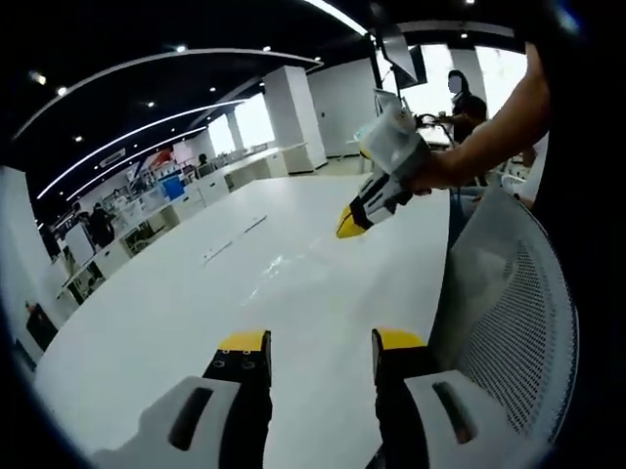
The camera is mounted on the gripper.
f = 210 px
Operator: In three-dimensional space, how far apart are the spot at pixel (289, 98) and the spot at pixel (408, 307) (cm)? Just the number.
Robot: 439.0
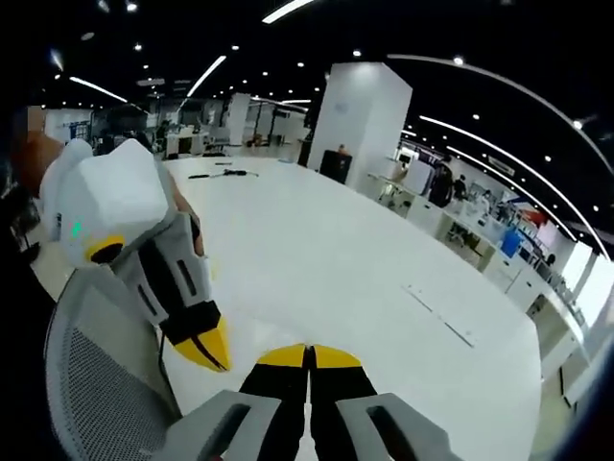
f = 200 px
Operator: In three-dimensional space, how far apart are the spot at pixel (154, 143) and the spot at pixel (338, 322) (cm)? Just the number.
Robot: 535.1
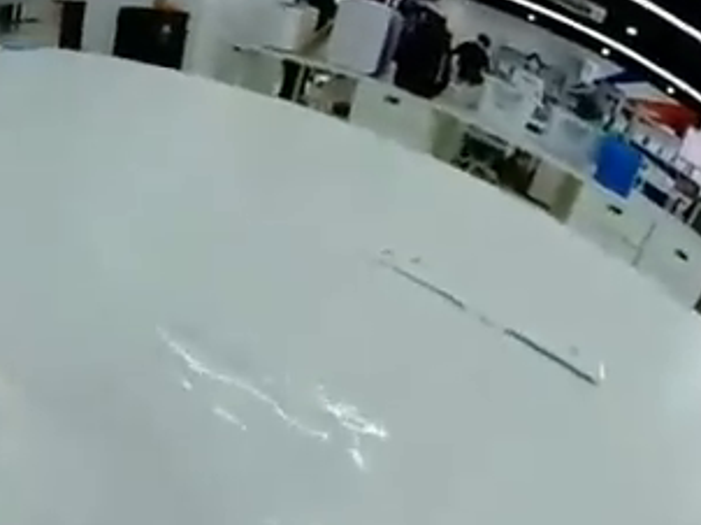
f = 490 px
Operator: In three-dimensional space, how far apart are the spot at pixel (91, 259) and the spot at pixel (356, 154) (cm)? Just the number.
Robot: 60.1
